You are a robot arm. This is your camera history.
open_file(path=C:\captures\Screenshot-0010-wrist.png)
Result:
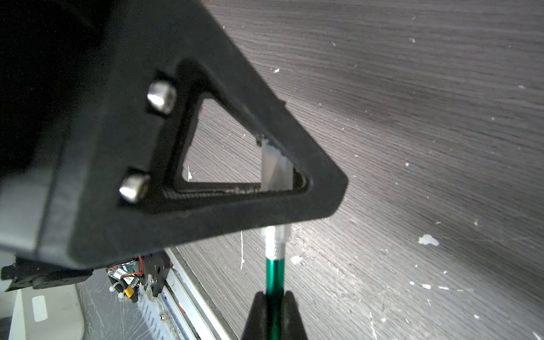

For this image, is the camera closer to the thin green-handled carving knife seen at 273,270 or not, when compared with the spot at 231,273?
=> Yes
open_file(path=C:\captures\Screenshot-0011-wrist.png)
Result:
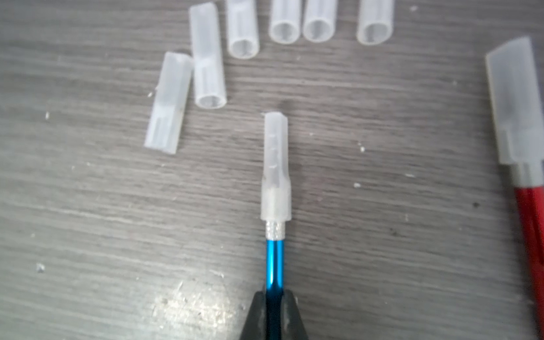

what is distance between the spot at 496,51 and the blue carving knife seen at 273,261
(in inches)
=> Around 4.4 inches
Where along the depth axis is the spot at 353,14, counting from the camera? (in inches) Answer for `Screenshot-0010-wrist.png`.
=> Around 7.4 inches
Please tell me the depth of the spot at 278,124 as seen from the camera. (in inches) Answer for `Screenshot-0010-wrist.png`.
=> Around 2.6 inches
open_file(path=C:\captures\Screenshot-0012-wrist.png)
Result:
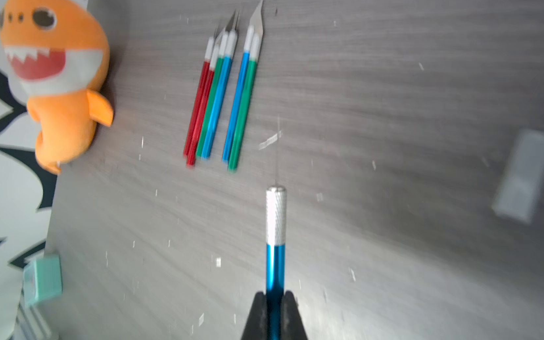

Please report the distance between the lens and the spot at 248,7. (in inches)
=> Around 8.4 inches
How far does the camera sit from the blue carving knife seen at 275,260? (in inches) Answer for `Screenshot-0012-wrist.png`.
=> Around 3.0 inches
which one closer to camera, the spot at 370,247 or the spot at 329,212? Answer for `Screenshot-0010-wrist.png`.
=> The spot at 329,212
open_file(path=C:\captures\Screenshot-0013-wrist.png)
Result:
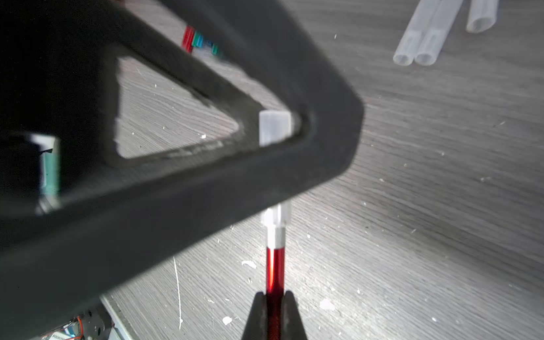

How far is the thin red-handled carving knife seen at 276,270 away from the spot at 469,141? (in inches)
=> Around 5.4 inches
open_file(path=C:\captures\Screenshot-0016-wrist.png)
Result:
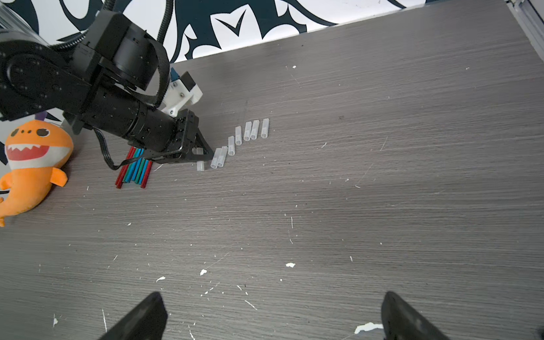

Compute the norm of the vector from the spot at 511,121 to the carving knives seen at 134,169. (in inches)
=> Around 25.8 inches
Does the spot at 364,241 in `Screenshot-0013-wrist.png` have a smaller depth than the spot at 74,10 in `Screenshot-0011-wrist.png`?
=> No
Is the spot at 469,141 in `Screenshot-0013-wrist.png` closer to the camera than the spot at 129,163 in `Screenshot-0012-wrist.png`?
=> Yes
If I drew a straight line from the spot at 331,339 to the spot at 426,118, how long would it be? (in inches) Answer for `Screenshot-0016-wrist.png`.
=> Around 12.8 inches
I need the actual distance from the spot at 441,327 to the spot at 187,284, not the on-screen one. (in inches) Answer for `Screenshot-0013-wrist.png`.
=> Around 9.2 inches
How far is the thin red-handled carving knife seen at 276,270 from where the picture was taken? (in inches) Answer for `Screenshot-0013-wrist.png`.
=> Around 3.3 inches
